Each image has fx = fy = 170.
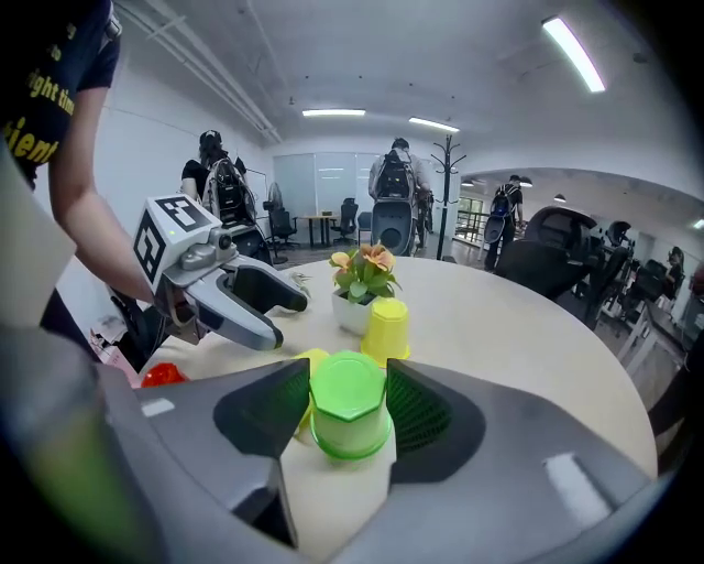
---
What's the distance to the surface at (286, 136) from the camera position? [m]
The surface at (286, 136) sits about 3.23 m away.
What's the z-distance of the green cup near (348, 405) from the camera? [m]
Roughly 0.09 m.
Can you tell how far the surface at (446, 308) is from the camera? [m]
Its depth is about 0.34 m.
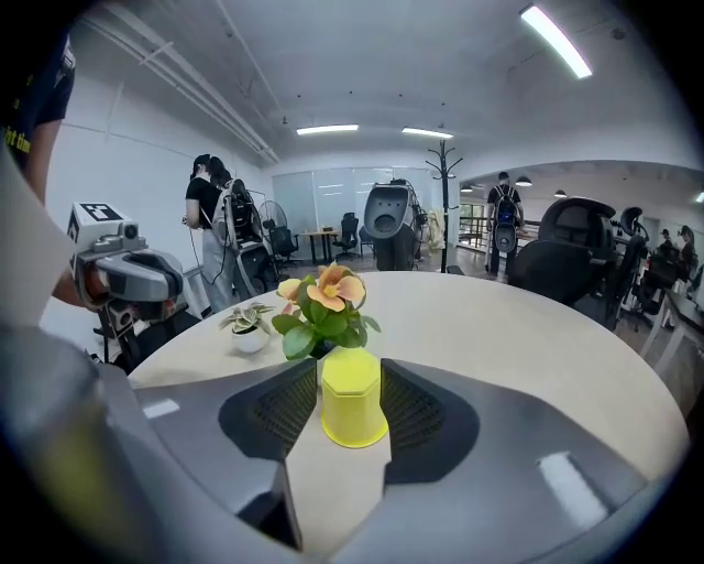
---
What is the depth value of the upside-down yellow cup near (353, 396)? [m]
It's roughly 0.10 m from the lens.
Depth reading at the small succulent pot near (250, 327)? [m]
It's 0.23 m away.
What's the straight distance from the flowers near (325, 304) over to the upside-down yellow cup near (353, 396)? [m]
Just about 0.07 m.
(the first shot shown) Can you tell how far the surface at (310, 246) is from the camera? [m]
Maybe 4.02 m.
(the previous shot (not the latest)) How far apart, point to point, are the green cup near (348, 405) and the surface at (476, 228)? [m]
About 5.50 m apart.
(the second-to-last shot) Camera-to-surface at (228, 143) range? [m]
I'd estimate 2.00 m.
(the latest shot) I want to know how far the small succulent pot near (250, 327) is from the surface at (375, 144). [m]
About 4.75 m, straight-line.
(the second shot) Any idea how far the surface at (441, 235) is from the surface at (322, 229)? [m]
That's roughly 3.03 m.
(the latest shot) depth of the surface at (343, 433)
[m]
The camera is 0.11 m from the surface at (343, 433).
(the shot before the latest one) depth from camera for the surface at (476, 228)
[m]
That's 3.97 m.
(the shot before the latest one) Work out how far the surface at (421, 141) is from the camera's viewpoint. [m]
Maybe 3.31 m.
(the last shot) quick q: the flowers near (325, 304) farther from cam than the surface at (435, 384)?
Yes
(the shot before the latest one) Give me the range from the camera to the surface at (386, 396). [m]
The depth is 0.10 m.
